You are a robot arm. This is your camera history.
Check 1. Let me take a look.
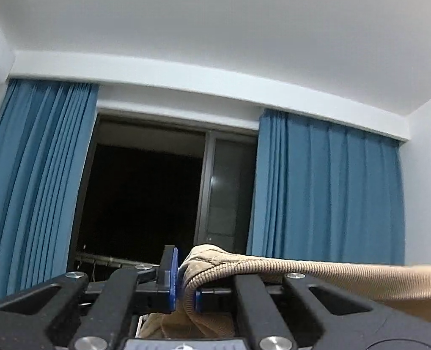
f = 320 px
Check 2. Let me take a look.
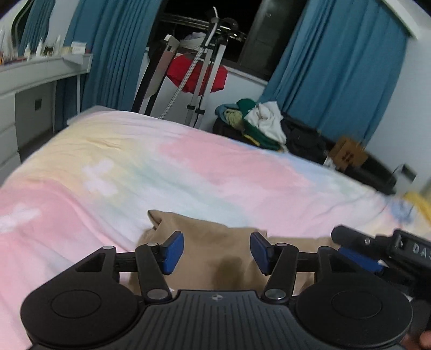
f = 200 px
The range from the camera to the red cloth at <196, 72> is 117cm.
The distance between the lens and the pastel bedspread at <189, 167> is 40cm.
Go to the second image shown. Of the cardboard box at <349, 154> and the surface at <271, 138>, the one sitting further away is the cardboard box at <349, 154>.
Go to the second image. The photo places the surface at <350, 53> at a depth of 123cm.
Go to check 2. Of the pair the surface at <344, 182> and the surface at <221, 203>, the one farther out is the surface at <344, 182>.
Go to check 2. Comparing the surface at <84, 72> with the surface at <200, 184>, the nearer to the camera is the surface at <200, 184>.
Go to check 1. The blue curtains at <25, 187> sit 198cm from the camera.
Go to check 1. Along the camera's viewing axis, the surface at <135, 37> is 183cm out.
